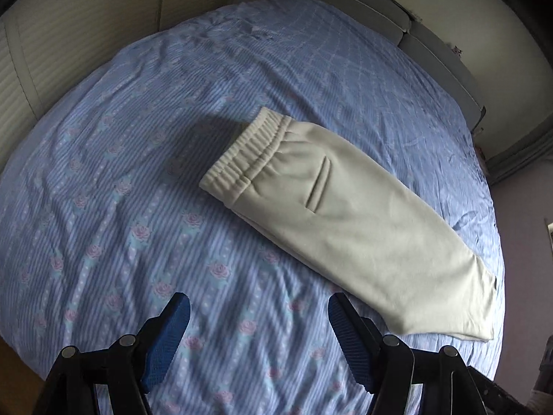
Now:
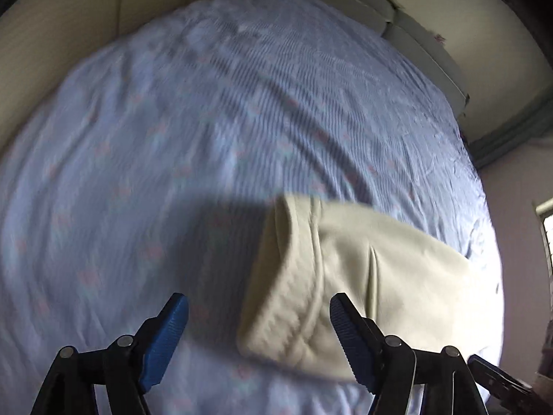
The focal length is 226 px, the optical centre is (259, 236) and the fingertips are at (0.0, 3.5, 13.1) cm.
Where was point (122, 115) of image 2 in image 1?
[157, 73]
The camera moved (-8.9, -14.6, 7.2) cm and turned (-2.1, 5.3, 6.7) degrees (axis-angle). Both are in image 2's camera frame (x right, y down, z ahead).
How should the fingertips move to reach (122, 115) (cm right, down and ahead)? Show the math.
Same point in image 1: (157, 73)
Lens distortion: too large to triangulate
Estimated depth ≈ 21.0 cm
Right of the camera ≈ -16.7 cm
Down from the camera ≈ -14.8 cm
Offset = (right, down, depth) - fingertips = (-16.7, -14.8, 21.0) - (0.0, 3.5, 13.1) = (-16.7, -18.3, 7.9) cm
Between the fingers? no
